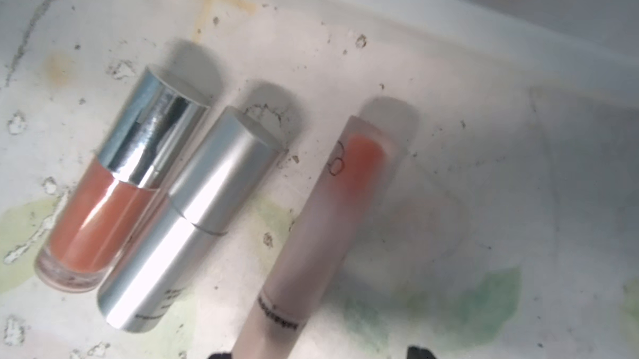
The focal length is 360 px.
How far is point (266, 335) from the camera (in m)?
0.117
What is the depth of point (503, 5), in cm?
11.7
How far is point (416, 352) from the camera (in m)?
0.091
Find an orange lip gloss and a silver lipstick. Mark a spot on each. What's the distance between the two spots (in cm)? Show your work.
Orange lip gloss: at (105, 208), depth ≈ 11.5 cm
Silver lipstick: at (183, 219), depth ≈ 11.1 cm
Difference in the image plane ≈ 2.7 cm
Depth difference = 11.5 - 11.1 = 0.4 cm
Total distance = sqrt(difference in the image plane^2 + depth difference^2) = sqrt(2.7^2 + 0.4^2) = 2.7 cm
